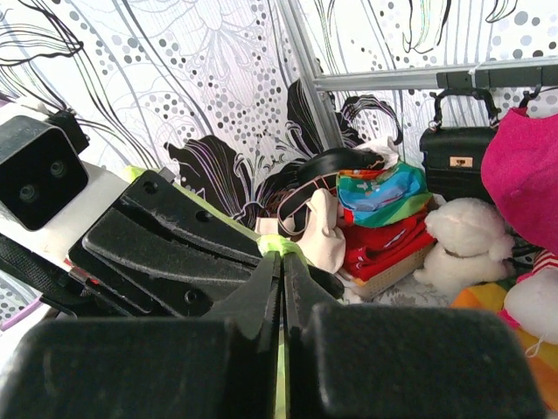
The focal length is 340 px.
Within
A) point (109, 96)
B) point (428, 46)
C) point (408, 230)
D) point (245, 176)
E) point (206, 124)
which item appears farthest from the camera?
point (245, 176)

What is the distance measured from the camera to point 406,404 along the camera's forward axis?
29 mm

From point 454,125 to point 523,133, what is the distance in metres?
0.203

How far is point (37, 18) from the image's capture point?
57.7 centimetres

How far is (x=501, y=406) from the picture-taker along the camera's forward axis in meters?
0.029

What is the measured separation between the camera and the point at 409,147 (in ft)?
2.585

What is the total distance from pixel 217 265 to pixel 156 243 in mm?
35

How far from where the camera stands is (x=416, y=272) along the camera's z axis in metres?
0.730

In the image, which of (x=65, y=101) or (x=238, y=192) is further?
(x=238, y=192)

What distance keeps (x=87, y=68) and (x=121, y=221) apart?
0.594 meters

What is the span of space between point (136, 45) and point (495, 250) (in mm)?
779

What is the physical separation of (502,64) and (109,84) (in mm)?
684

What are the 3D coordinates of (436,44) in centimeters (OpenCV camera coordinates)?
(27.5, -28.8, 59.0)

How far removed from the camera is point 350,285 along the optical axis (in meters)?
0.735

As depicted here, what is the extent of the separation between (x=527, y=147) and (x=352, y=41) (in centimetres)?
44.1

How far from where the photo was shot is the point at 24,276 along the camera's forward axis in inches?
8.67

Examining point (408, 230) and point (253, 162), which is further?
point (253, 162)

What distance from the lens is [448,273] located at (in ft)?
2.195

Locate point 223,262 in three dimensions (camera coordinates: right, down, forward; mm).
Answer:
(-30, 29, 185)

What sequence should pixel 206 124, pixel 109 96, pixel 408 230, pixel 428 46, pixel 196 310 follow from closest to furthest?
pixel 196 310
pixel 428 46
pixel 109 96
pixel 408 230
pixel 206 124

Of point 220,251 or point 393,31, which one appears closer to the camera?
point 220,251

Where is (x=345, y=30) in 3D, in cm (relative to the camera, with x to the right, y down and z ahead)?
(14.3, -38.2, 72.5)

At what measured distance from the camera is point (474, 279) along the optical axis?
0.649 meters
